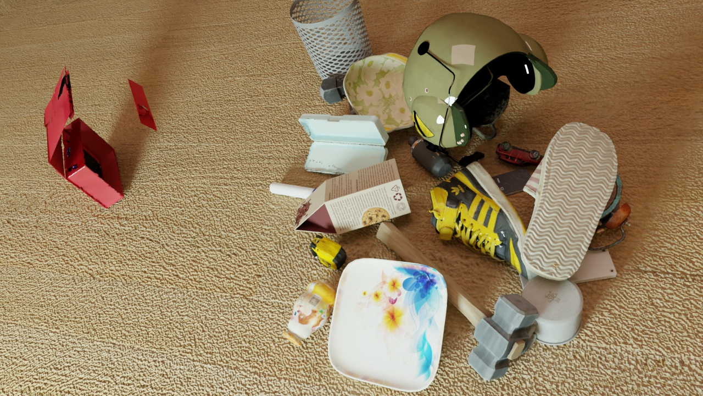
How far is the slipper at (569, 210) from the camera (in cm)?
74.7
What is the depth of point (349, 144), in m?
0.97
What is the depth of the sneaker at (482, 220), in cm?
81.6
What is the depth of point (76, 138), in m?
1.07
